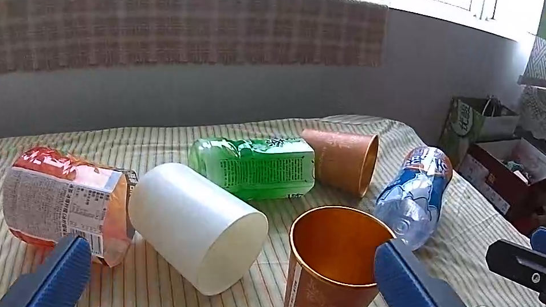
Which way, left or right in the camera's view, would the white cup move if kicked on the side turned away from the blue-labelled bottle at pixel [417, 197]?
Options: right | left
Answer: right
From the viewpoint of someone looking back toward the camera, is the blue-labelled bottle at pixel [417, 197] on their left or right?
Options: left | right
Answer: left
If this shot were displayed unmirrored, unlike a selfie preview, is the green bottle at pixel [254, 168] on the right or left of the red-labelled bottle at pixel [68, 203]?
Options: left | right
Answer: right
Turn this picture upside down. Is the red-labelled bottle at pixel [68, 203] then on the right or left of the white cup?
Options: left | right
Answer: right
